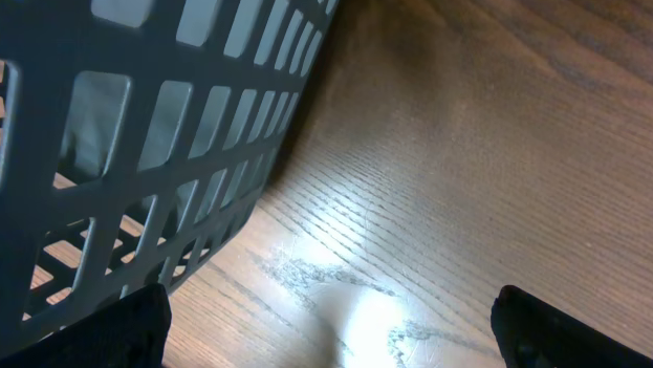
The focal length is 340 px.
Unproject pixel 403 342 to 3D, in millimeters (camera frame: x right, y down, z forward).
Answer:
(60, 124, 266)

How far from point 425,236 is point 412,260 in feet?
0.069

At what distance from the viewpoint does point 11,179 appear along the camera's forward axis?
0.061 m

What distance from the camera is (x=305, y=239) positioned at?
0.895ft

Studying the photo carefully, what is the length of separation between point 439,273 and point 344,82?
0.506ft

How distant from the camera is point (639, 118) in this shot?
0.198 meters

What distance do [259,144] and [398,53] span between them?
0.118 m

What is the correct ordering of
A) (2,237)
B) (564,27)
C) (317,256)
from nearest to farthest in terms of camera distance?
1. (2,237)
2. (564,27)
3. (317,256)

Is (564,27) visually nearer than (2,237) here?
No

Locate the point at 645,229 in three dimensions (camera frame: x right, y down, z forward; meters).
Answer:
(0.197, 0.028, 0.207)

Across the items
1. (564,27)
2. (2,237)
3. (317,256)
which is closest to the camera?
(2,237)

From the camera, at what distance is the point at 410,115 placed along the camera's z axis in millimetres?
233

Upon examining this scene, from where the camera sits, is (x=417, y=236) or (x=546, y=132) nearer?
(x=546, y=132)

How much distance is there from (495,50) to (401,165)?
0.304 ft

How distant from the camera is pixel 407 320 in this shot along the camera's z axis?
261mm

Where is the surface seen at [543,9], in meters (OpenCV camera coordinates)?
(0.130, -0.104, 0.201)

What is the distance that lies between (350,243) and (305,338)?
9.7 cm

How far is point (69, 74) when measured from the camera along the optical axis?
62mm

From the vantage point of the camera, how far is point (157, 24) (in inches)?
2.94

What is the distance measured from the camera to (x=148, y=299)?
0.090 m

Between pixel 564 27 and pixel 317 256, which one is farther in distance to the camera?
pixel 317 256

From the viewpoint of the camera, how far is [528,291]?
233 millimetres

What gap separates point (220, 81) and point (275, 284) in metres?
0.215
